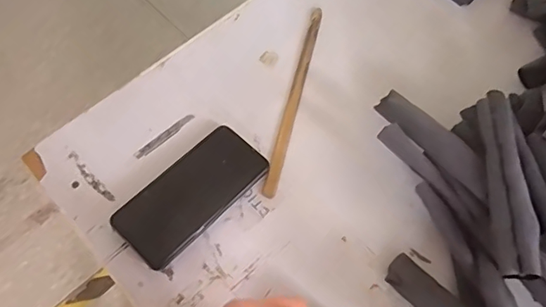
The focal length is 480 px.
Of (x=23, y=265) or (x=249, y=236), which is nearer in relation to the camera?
(x=249, y=236)

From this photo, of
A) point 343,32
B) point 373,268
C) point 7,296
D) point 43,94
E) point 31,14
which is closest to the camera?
point 373,268

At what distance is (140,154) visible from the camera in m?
0.549

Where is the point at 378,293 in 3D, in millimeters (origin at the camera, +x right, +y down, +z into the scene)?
(106, 140, 485)

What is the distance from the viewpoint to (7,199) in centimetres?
135.0

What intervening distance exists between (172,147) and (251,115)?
100 mm

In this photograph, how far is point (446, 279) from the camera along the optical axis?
0.485 metres

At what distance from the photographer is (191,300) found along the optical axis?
1.582 feet

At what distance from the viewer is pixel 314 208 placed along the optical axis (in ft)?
1.715

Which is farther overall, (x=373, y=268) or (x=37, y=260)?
(x=37, y=260)

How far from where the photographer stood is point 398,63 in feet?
2.039

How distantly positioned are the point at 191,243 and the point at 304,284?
123 millimetres

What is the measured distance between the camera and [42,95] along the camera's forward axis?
151.5 cm

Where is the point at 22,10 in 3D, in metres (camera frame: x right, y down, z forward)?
(-0.895, -0.510, 1.731)

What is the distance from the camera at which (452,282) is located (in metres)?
0.482

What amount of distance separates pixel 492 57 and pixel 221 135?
0.357 metres

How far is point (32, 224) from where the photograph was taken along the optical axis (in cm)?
131.6

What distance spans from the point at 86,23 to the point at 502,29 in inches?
55.90

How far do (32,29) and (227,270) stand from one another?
60.79 inches

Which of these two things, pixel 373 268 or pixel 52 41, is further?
pixel 52 41

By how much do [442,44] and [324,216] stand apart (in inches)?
11.31

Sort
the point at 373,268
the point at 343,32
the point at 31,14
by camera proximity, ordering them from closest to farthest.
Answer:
the point at 373,268 < the point at 343,32 < the point at 31,14

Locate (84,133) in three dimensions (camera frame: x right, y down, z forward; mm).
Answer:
(-219, -23, 560)
